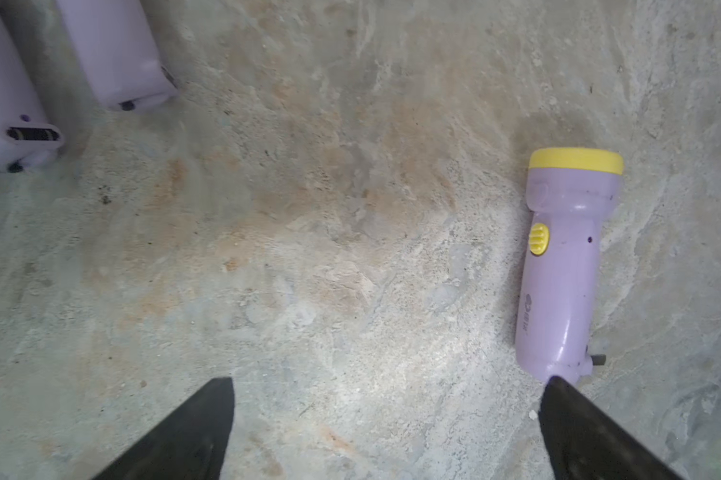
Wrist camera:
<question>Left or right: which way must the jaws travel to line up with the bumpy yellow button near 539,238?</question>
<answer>right</answer>
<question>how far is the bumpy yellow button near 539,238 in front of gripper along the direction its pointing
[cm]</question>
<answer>9.6 centimeters</answer>
